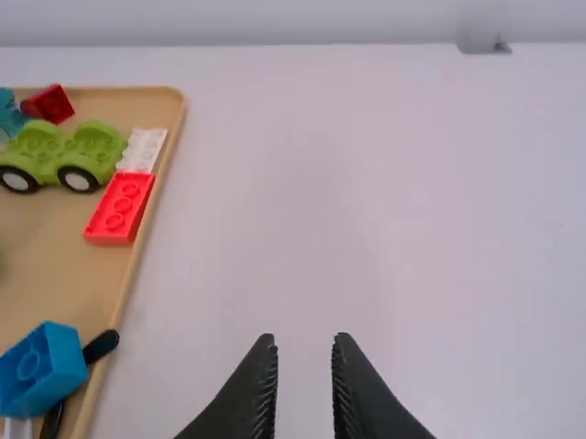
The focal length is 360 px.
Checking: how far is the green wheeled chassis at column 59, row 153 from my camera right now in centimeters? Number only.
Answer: 29.1
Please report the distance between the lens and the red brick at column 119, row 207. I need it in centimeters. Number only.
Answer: 26.5
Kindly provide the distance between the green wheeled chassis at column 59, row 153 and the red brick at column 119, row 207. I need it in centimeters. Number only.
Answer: 7.9
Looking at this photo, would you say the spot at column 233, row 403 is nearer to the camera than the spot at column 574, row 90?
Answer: Yes.
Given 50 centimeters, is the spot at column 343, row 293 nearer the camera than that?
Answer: Yes.
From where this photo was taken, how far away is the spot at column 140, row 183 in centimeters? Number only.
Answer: 28.2
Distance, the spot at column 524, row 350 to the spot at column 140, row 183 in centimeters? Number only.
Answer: 28.7
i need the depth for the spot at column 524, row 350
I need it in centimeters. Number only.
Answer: 20.9
